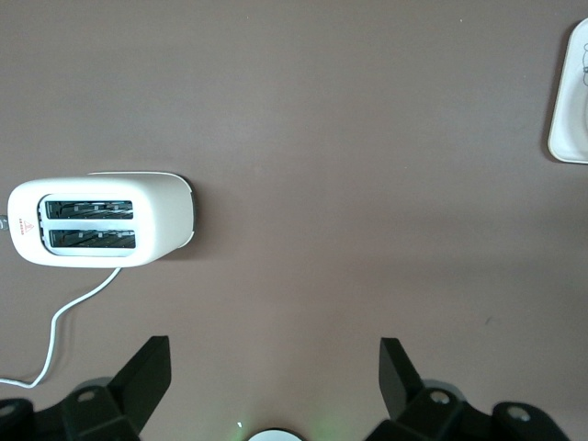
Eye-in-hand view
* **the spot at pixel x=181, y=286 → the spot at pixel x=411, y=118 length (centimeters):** 51
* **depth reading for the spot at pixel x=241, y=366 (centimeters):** 69
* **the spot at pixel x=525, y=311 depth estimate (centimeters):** 63
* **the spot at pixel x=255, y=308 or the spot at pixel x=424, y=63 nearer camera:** spot at pixel x=424, y=63
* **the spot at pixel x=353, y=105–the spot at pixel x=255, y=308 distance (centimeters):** 40
